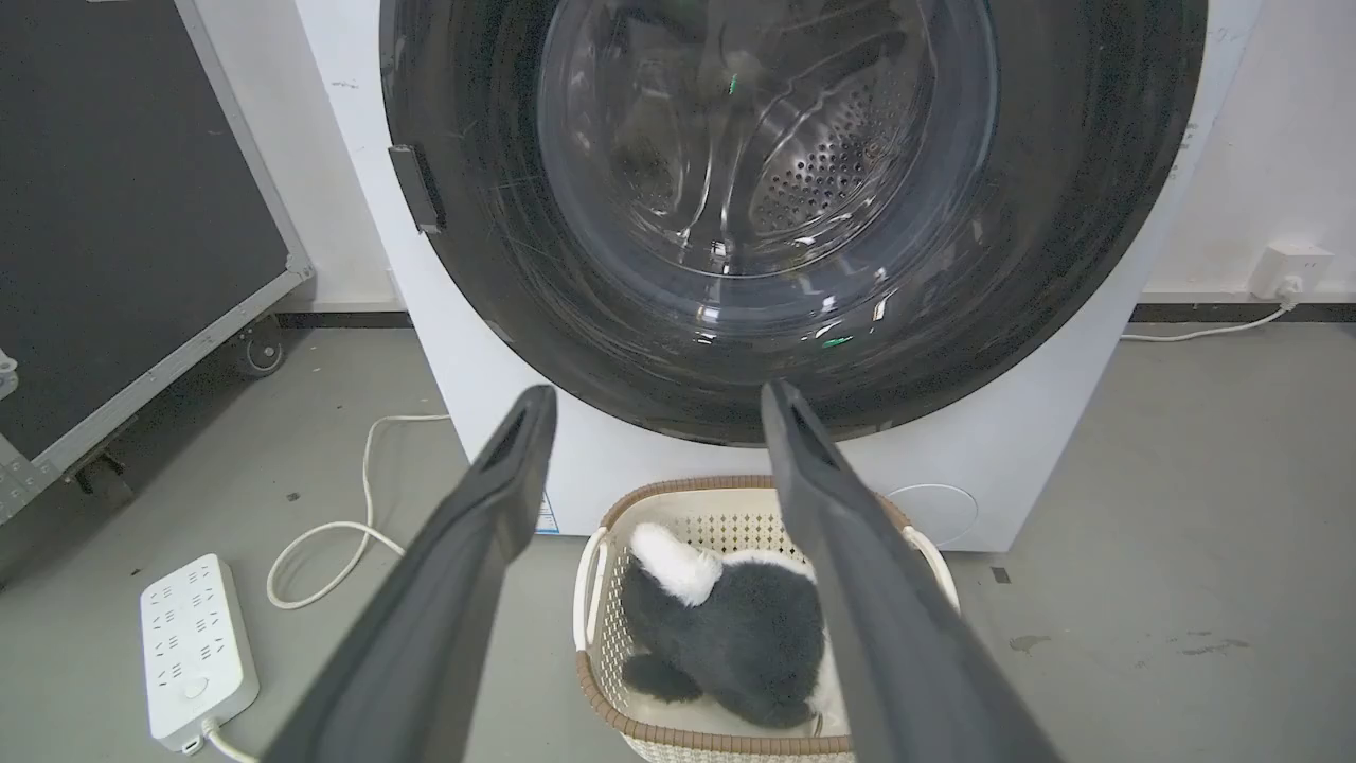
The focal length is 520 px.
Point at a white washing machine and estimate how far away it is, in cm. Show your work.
Position in the image: (835, 194)
Opposite edges: (395, 275), (1146, 275)
Size in pixels = 1146 - 395 = 751 px
Actual size ~ 58.6 cm
Distance from the camera = focal length * actual size / size in pixels = 520 * 58.6 / 751 = 40.6 cm
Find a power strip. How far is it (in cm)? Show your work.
Position in the image: (199, 663)
Opposite edges: (145, 667), (247, 642)
Size in pixels = sqrt((247 - 145)**2 + (667 - 642)**2) = 105 px
Actual size ~ 11.2 cm
Distance from the camera = focal length * actual size / size in pixels = 520 * 11.2 / 105 = 55.5 cm
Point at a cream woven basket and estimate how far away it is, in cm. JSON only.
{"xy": [717, 510], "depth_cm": 53.8}
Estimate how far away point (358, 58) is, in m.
0.339
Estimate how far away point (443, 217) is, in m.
0.369
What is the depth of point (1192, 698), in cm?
46.0
